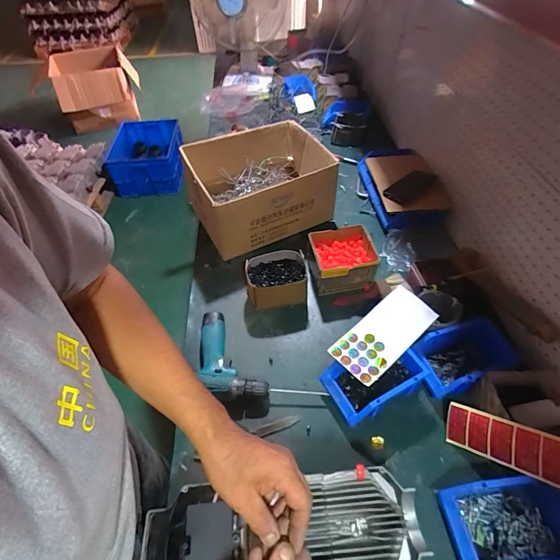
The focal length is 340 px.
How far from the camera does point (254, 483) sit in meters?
0.349

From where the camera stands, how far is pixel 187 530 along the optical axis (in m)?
0.414

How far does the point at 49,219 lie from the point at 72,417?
0.158m

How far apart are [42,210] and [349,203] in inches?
37.51

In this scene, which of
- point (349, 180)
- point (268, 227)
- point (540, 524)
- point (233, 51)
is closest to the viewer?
point (540, 524)

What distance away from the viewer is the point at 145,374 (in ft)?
1.239

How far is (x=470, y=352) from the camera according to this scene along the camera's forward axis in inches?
28.76

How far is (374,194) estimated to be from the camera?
106.2 centimetres

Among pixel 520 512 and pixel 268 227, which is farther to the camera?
pixel 268 227

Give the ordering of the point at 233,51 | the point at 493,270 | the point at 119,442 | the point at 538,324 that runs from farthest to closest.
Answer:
the point at 233,51
the point at 493,270
the point at 538,324
the point at 119,442

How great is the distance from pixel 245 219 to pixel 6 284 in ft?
2.285

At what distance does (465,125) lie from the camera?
862 mm

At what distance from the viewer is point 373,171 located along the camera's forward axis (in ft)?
3.697

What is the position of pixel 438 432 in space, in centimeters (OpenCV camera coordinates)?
(30.4, 29.3, 64.9)

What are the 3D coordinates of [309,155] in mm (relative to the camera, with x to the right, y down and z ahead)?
(86, -360, 978)

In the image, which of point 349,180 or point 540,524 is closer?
point 540,524

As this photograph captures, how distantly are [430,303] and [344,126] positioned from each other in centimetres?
81.4

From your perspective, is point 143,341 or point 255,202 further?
point 255,202

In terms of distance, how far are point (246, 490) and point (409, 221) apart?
803 mm

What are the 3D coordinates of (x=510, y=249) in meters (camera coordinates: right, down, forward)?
(0.516, -0.068, 0.756)

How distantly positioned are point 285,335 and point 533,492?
0.526m

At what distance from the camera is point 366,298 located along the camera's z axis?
0.839 metres

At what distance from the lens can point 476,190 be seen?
850mm
